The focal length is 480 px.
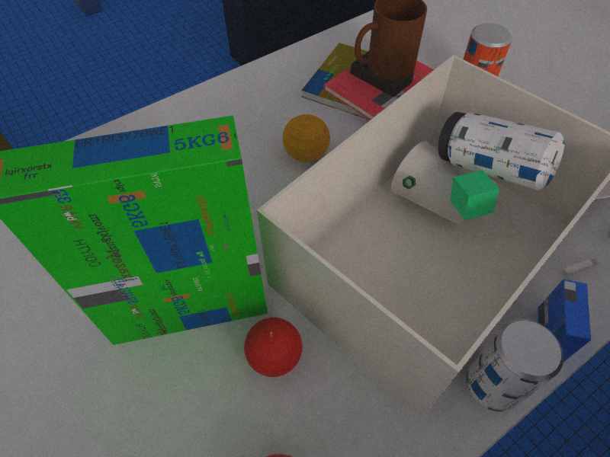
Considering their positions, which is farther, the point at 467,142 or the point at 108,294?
the point at 467,142

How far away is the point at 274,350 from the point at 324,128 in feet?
1.209

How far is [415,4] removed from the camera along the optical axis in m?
0.795

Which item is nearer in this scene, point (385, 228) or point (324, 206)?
point (324, 206)

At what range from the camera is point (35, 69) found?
215.4 centimetres

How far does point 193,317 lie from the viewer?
605 mm

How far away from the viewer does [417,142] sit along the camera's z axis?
0.771 meters

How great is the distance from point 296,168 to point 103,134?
348 mm

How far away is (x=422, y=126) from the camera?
74.5 centimetres

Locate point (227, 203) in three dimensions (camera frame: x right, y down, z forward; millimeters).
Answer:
(-70, -23, 439)

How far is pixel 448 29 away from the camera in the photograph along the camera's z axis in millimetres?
1009

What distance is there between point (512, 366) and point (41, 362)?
55.3 cm

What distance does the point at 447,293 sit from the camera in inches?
25.73

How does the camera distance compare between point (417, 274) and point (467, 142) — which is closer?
point (467, 142)

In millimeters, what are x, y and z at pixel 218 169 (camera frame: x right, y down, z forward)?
(-72, -49, 401)

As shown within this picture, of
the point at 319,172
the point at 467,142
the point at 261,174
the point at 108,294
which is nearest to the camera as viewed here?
the point at 108,294

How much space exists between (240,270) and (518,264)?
1.307 feet

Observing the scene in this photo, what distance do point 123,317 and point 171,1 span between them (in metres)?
2.322

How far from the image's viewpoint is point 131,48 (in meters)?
2.238

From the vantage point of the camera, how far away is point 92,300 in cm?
52.2

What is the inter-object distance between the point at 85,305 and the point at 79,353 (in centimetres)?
12.2

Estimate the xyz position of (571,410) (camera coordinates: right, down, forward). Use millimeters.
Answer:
(716, 489, 1296)

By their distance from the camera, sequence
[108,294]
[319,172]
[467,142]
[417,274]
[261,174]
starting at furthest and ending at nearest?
[261,174] → [417,274] → [467,142] → [319,172] → [108,294]
